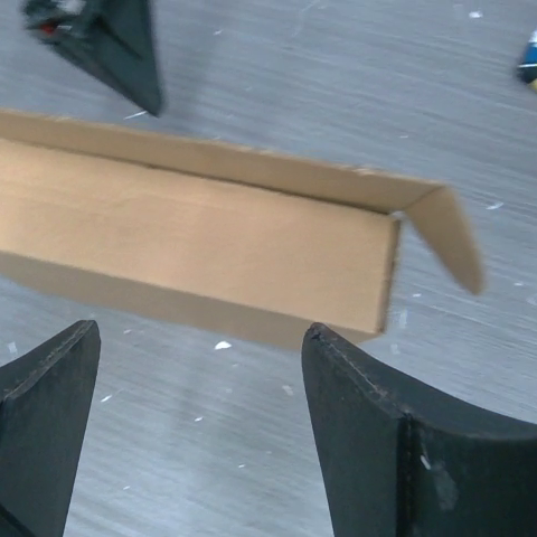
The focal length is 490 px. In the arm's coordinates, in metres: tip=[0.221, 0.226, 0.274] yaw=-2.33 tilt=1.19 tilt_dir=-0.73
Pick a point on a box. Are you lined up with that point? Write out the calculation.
Box: at (231, 239)
Spot straight below the gripper: (224, 395)
Error right in the picture ≈ 0.009 m
Error up in the picture ≈ 0.063 m
Picture right, in the arm's axes = (cos(yaw), sin(yaw)) = (cos(-2.33), sin(-2.33)) = (-0.688, -0.725)
Picture up, in the arm's axes = (-sin(yaw), cos(yaw)) = (0.725, -0.688)
Move = error right × picture right + error up × picture up = 0.009 × (-0.688, -0.725) + 0.063 × (0.725, -0.688) = (0.039, -0.050) m
Goal = tip + move = (0.221, 0.226) + (0.039, -0.050) = (0.260, 0.176) m
Distance to move = √(0.039² + (-0.050)²) = 0.063 m
Lined up (within 0.02 m)? 0.063 ≥ 0.02, so no
